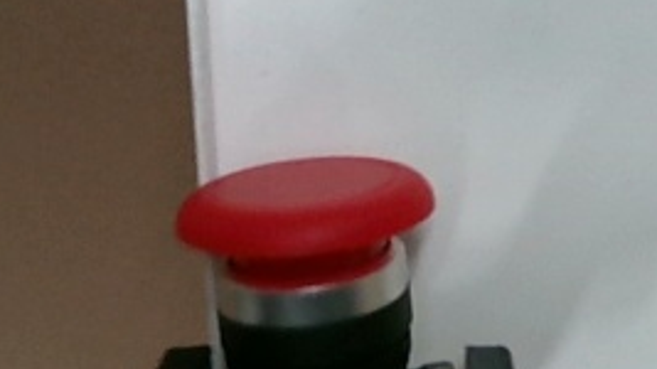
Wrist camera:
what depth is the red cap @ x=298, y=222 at 0.137 metres
